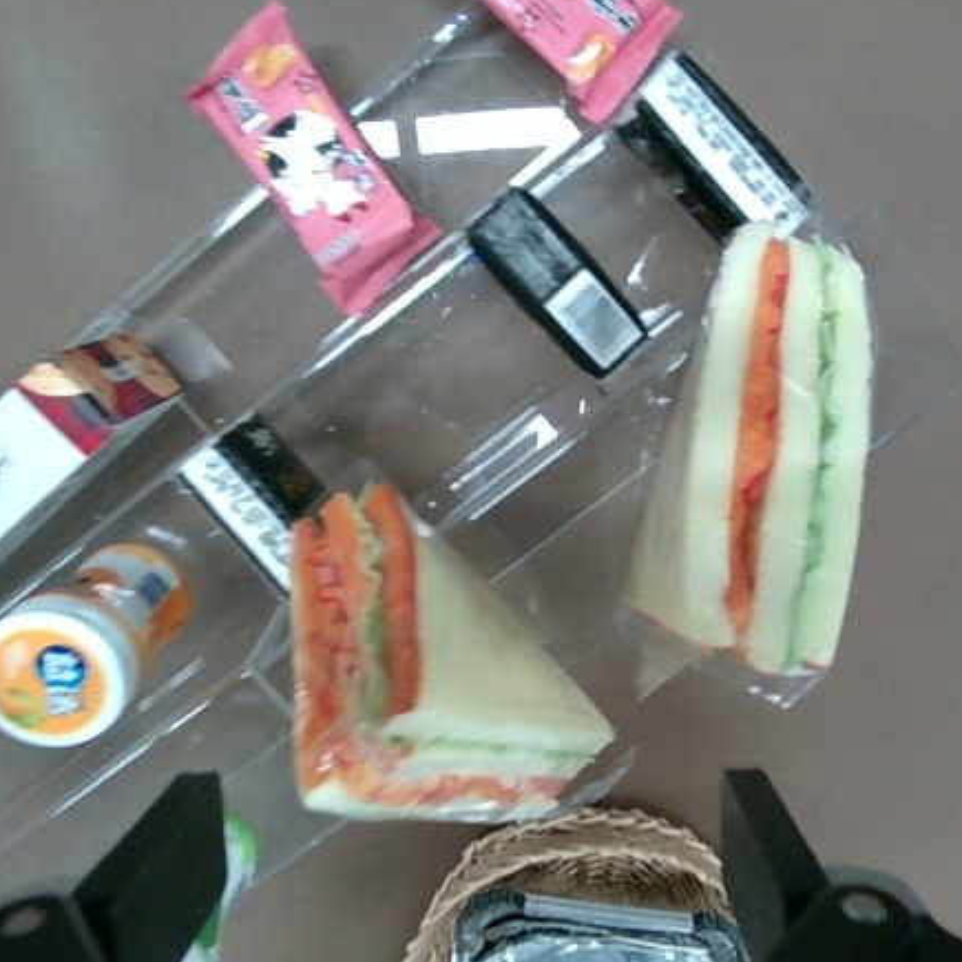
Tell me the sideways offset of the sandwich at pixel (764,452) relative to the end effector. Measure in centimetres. Right by 7.6 centimetres
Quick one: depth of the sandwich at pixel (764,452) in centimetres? Roughly 24.8 centimetres
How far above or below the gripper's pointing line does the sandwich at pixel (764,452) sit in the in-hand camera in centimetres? Up by 5.1 centimetres
